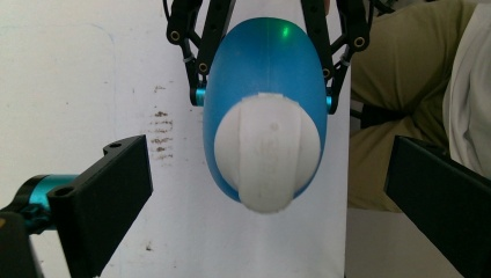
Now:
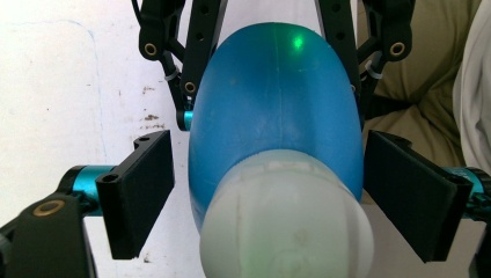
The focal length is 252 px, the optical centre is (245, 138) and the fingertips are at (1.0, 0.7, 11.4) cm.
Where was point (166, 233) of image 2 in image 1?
[168, 222]
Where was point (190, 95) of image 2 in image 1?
[203, 74]
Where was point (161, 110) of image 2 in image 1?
[170, 108]
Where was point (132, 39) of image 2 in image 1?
[148, 43]
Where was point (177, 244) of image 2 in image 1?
[178, 234]
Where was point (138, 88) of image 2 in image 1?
[150, 87]
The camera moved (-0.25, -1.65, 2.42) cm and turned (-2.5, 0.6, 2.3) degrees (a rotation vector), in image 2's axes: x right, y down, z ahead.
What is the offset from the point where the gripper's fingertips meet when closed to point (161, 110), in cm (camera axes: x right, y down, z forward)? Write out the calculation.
Same point in image 1: (170, 108)
Lens distortion: small, but the parallax is too slight for a reliable depth
Depth ≈ 29.6 cm
Right of the camera = (x - centre x) * depth / focal length = (161 - 245) * 29.6 / 252 = -9.9 cm
Down from the camera = (y - centre y) * depth / focal length = (110 - 138) * 29.6 / 252 = -3.3 cm
From the fingertips = (right, down, depth) - fingertips = (-9.9, -3.3, 29.6) - (1.0, 0.7, 11.4) = (-10.9, -4.0, 18.2) cm
Between the fingers? no
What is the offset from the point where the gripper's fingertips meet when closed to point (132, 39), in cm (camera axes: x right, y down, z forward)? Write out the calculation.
Same point in image 1: (148, 43)
Lens distortion: small
Without the rotation = (148, 43) rotated by (2.5, -0.6, -2.3) degrees = (139, 34)
Parallax in x = 139 - 132 = 7 px, too small to triangulate
Depth ≈ 29.0 cm
Right of the camera = (x - centre x) * depth / focal length = (132 - 245) * 29.0 / 252 = -13.0 cm
Down from the camera = (y - centre y) * depth / focal length = (39 - 138) * 29.0 / 252 = -11.4 cm
From the fingertips = (right, down, depth) - fingertips = (-13.0, -11.4, 29.0) - (1.0, 0.7, 11.4) = (-14.0, -12.1, 17.6) cm
Between the fingers? no
